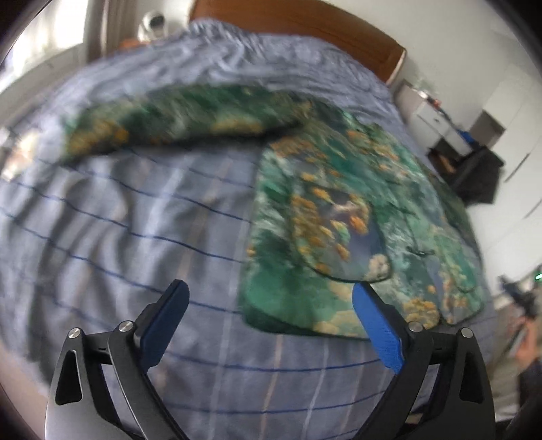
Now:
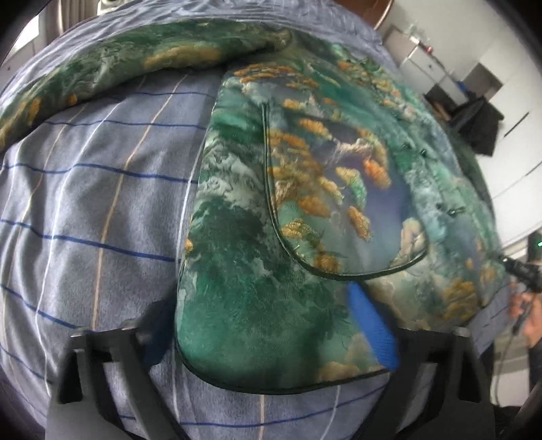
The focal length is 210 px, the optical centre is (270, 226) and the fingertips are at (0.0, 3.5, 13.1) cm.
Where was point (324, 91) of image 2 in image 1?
[331, 164]
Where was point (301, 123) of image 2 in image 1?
[313, 191]
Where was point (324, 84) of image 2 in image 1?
[332, 157]
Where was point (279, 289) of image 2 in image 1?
[296, 275]
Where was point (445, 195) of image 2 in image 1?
[418, 241]
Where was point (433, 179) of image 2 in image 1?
[407, 229]
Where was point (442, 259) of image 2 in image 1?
[404, 283]
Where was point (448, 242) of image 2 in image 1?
[410, 273]
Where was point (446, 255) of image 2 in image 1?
[409, 280]
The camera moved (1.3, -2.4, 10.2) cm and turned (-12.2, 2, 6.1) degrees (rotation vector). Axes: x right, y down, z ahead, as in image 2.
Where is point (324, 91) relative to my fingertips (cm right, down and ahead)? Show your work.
Same point in image 1: (331, 164)
Lens distortion: too large to triangulate
Estimated depth ≈ 20.3 cm
Right of the camera ≈ 6.4 cm
Down from the camera ≈ -15.7 cm
From the fingertips = (right, down, depth) - fingertips = (6.4, -15.7, 20.3) - (0.0, 3.5, 13.1) = (6.4, -19.2, 7.2) cm
Between the fingers? no
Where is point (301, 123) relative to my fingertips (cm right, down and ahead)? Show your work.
Same point in image 1: (313, 191)
Lens distortion: too large to triangulate
Estimated depth ≈ 15.9 cm
Right of the camera ≈ 2.7 cm
Down from the camera ≈ -8.6 cm
From the fingertips = (right, down, depth) - fingertips = (2.7, -8.6, 15.9) - (0.0, 3.5, 13.1) = (2.7, -12.1, 2.8) cm
Between the fingers? no
